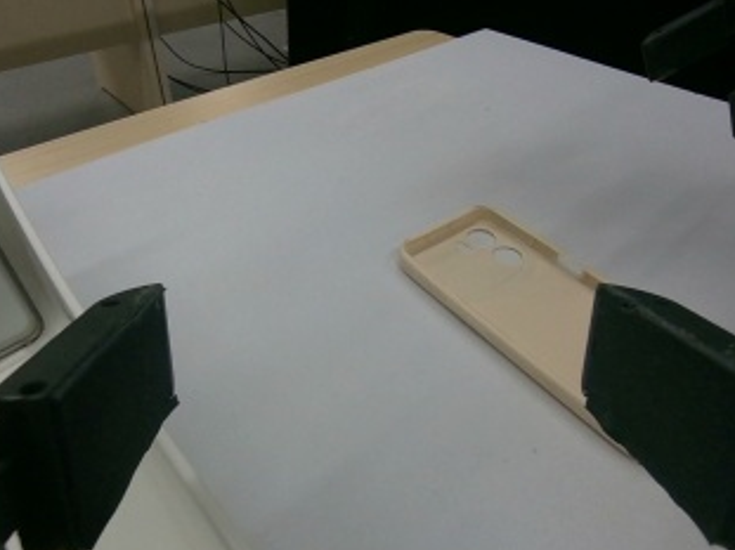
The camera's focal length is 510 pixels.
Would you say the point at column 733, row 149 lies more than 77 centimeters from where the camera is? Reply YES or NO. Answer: NO.
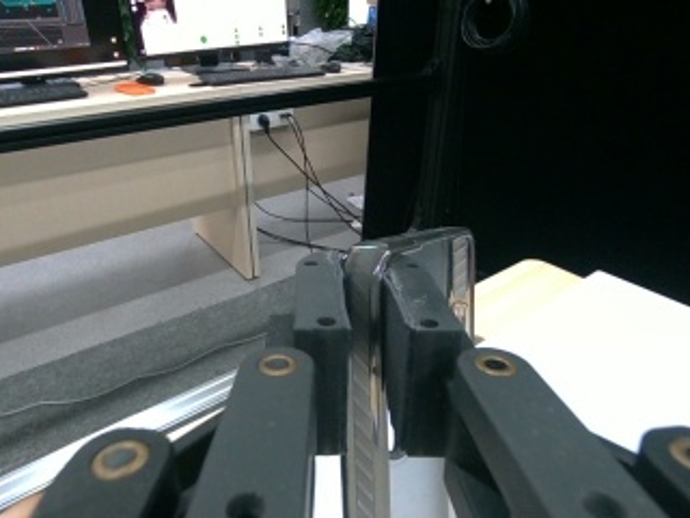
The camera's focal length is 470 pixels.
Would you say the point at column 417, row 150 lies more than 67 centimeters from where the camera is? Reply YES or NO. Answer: YES.
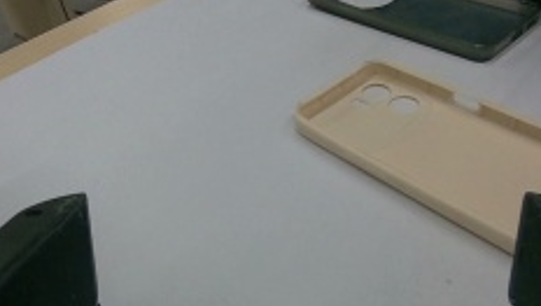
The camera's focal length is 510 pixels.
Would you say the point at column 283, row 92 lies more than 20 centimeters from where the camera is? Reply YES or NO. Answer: YES.
